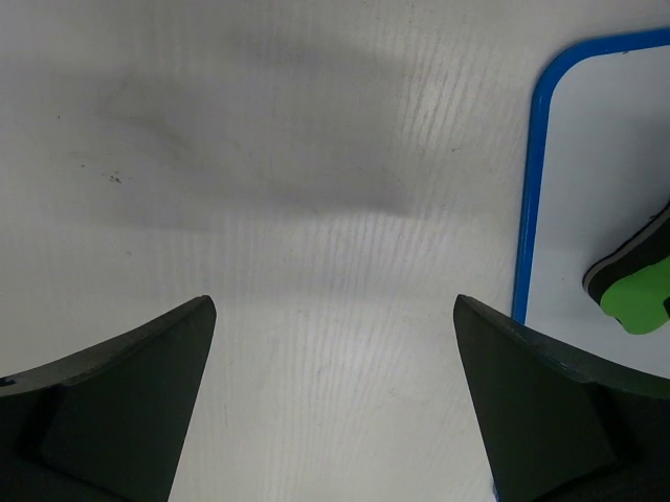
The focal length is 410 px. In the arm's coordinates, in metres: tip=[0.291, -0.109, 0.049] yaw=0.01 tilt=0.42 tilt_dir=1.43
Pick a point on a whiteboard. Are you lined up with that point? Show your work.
Whiteboard: pixel (599, 145)
Going straight down, the gripper lands at: (327, 255)
Offset right in the image ~ 0.112 m
Offset up in the image ~ 0.048 m
Image right, in the arm's axes = (cos(yaw), sin(yaw)) = (cos(0.01), sin(0.01)) = (1.000, 0.010)
Image up, in the arm's axes = (-sin(yaw), cos(yaw)) = (-0.010, 1.000)
Move = offset right * image right + offset up * image up = 0.112 * (1.000, 0.010) + 0.048 * (-0.010, 1.000) = (0.112, 0.049) m
Goal = tip + move = (0.291, -0.109) + (0.112, 0.049) = (0.403, -0.060) m
Length of the move = sqrt(0.112**2 + 0.049**2) = 0.122 m
Lined up (within 0.02 m)? 0.122 >= 0.02, so no
